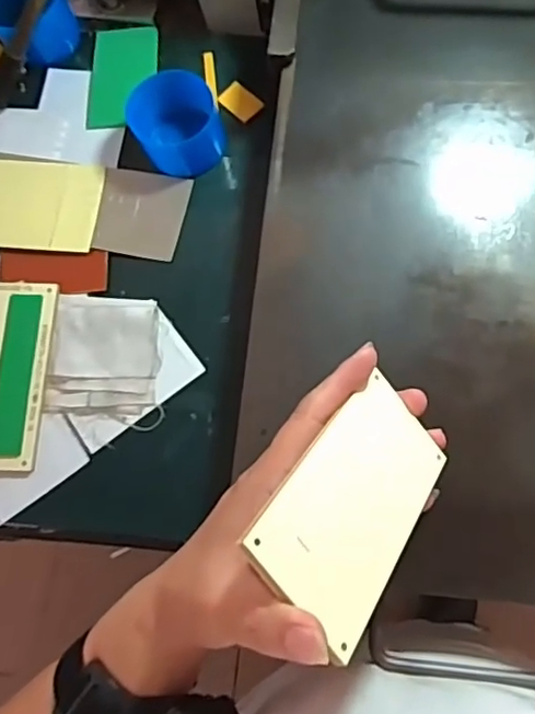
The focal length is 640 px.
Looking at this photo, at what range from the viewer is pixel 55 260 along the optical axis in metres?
0.49

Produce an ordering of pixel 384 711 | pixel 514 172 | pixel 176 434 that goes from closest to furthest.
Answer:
pixel 384 711
pixel 514 172
pixel 176 434

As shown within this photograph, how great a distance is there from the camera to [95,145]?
1.708 feet

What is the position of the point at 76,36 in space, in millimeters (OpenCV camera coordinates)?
(-161, -274, 540)

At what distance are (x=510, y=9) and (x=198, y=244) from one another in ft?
0.94

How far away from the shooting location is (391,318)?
0.40 metres

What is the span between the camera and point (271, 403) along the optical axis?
39.7 cm

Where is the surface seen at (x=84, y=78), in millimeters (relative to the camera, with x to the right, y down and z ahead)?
(-152, -238, 539)

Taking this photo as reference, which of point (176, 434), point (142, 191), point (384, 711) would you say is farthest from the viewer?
point (142, 191)

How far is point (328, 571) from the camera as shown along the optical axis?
0.28 m

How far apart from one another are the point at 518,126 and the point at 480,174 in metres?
0.04

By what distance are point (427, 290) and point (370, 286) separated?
0.04 meters

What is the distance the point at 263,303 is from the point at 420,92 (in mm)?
186

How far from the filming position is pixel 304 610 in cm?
26.7

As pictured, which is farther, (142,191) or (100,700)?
(142,191)

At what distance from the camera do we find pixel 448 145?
413 millimetres

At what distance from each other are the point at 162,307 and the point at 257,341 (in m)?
0.10

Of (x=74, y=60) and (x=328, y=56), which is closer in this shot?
(x=328, y=56)

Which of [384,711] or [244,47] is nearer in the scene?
[384,711]

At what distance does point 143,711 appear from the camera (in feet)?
1.14

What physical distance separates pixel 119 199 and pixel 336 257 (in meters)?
0.19

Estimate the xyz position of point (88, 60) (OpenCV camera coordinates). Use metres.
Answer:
(-0.154, -0.260, 0.554)

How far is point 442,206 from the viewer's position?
15.95 inches
